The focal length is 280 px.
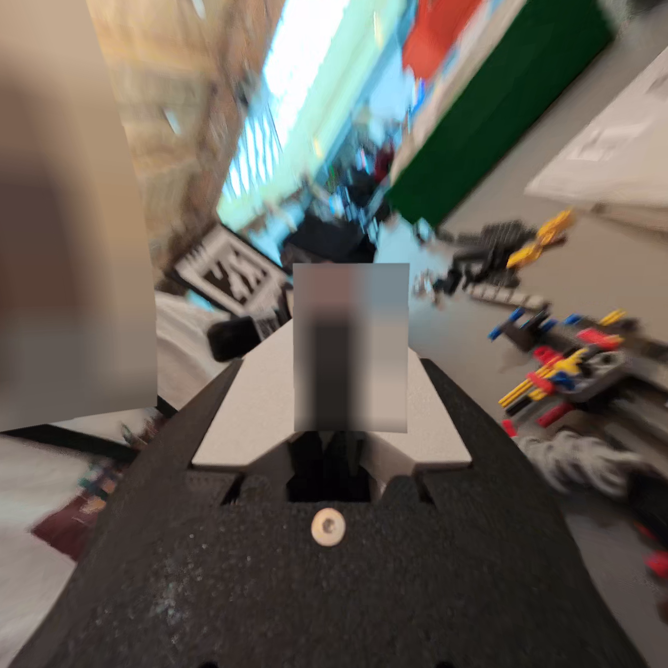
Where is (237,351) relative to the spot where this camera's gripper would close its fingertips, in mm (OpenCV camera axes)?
(-103, 34, 149)

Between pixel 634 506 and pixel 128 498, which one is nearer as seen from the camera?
pixel 128 498

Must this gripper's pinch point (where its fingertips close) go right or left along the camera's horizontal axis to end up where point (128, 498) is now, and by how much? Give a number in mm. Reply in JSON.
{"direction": "left", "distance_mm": 41}

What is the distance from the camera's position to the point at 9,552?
18.8 centimetres

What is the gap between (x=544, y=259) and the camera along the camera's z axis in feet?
0.688

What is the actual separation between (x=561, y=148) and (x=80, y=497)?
20.99 inches

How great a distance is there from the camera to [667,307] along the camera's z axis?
0.415ft

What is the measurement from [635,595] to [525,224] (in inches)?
10.17

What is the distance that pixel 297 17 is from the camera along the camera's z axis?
3596 millimetres

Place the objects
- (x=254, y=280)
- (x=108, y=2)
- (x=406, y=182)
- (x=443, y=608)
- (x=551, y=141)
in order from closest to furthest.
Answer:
(x=443, y=608) → (x=551, y=141) → (x=406, y=182) → (x=254, y=280) → (x=108, y=2)

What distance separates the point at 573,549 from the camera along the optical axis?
0.050 m

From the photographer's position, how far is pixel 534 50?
1.040 feet

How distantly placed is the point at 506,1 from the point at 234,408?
1.673ft

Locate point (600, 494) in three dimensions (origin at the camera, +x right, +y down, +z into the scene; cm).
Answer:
(10.5, 6.3, 11.0)

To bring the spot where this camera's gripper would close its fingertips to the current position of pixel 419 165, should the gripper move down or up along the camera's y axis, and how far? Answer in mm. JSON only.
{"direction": "up", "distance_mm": 224}

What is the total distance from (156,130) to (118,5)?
4.322ft

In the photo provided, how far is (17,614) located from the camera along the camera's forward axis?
0.579 ft

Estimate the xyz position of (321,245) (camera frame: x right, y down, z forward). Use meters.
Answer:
(-0.064, -0.462, 1.463)

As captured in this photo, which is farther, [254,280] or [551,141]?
[254,280]

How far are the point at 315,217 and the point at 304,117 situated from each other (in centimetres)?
363.6

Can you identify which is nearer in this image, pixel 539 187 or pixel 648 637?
pixel 648 637

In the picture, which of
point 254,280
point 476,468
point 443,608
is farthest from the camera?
point 254,280

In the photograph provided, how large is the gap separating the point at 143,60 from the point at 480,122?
411.2 centimetres

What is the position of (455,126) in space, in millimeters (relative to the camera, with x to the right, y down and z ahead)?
(160, -271, 367)

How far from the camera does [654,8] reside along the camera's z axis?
27.1cm

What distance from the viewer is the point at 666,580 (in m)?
0.086

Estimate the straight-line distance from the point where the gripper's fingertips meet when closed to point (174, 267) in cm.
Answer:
73.4
